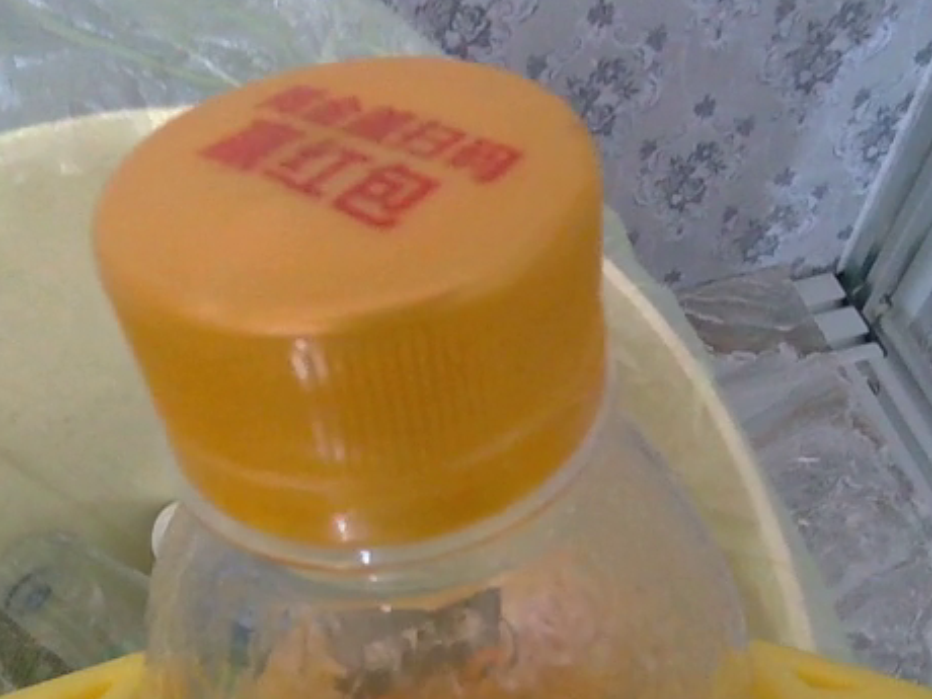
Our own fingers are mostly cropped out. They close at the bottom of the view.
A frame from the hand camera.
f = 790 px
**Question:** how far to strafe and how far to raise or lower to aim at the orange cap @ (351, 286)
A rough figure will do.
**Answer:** The offset is 1 centimetre to the left and 6 centimetres up.

